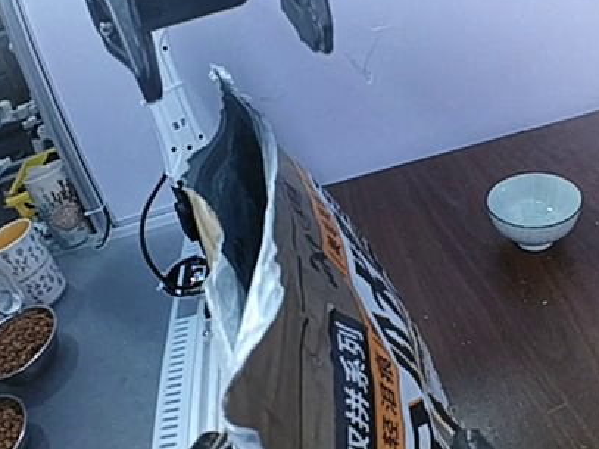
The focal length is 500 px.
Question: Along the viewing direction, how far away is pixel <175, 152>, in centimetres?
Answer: 55.0

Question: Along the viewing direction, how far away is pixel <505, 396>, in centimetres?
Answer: 39.7

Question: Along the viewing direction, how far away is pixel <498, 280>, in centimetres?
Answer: 51.5

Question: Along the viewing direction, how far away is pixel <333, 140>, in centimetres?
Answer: 79.4

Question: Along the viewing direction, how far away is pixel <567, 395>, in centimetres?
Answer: 37.5

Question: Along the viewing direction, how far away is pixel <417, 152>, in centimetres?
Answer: 81.5

